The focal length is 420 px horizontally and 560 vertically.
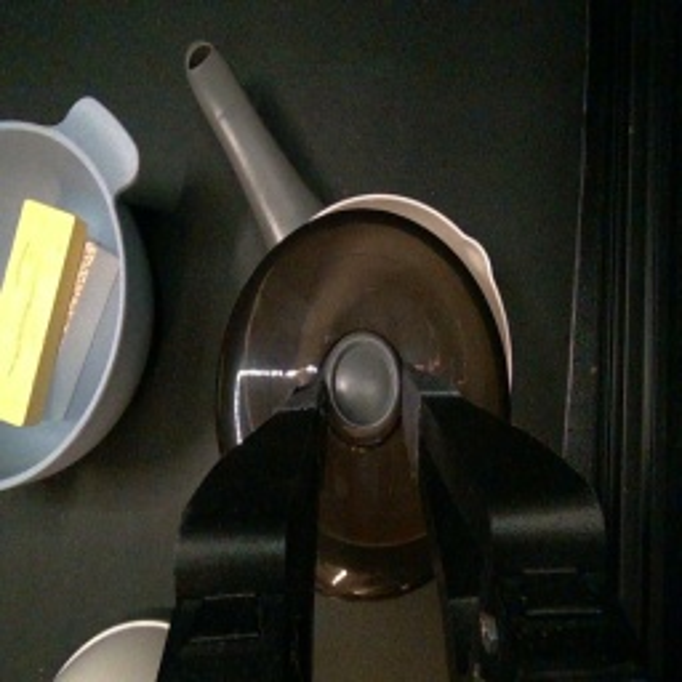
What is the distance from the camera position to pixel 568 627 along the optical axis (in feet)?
0.217

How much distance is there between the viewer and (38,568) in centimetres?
24.4

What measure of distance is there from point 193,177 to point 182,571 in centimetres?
22.6

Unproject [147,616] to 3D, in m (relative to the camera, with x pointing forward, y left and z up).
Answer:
(0.230, 0.107, -0.114)

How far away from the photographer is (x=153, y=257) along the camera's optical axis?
0.843 feet

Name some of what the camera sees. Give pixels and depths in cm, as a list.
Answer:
- blue bowl [134,289]: 20.7 cm
- pot lid [400,299]: 14.4 cm

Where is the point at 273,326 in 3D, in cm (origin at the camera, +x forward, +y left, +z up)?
(14.6, 2.3, 0.4)

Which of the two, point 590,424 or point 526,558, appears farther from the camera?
point 590,424

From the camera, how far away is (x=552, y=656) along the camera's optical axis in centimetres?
6.3

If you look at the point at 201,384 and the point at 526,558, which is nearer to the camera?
the point at 526,558

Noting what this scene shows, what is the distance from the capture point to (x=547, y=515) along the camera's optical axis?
7.2 centimetres

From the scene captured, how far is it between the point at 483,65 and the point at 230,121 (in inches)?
5.85

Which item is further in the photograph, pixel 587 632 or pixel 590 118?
pixel 590 118

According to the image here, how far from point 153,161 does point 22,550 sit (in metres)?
0.193

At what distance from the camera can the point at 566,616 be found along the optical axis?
6.7cm

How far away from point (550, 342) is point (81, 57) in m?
0.326

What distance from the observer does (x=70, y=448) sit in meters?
0.193

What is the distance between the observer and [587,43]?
0.780 feet
